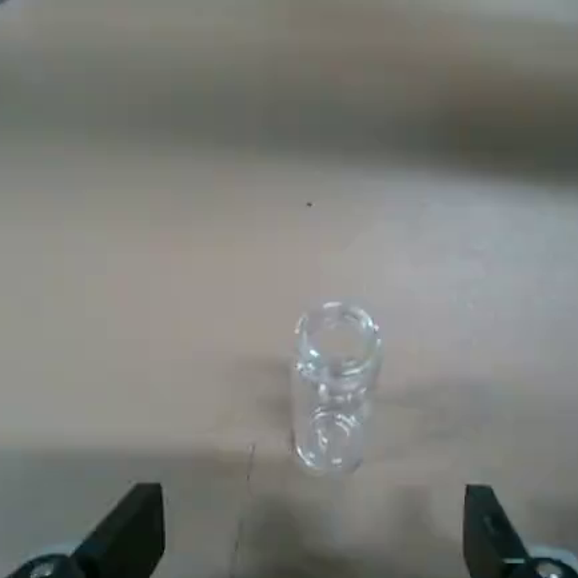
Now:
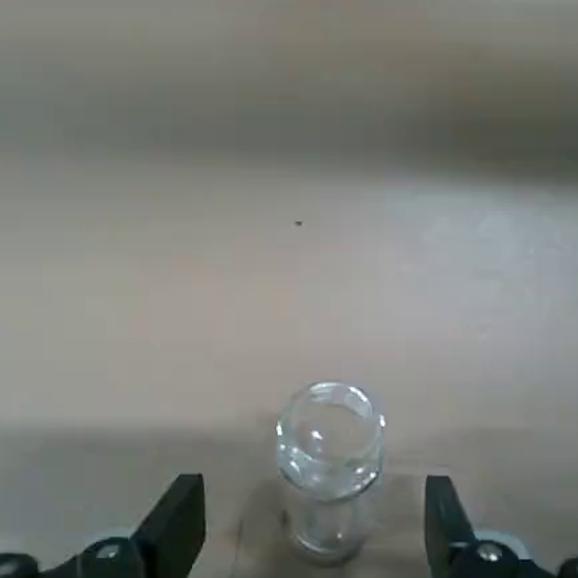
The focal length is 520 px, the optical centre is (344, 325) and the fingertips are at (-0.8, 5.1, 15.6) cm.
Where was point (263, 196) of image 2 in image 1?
[276, 182]
